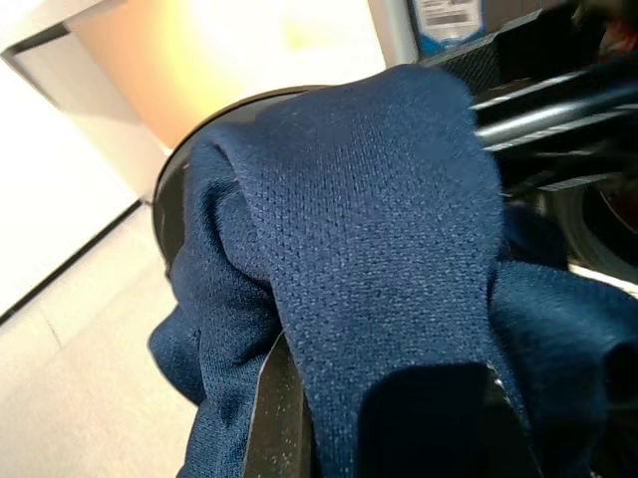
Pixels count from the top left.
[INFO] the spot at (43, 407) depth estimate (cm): 108
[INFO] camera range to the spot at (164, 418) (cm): 90
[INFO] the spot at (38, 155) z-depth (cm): 140
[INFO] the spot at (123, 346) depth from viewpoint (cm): 114
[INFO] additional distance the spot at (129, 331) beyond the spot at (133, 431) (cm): 27
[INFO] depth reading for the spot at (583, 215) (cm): 39
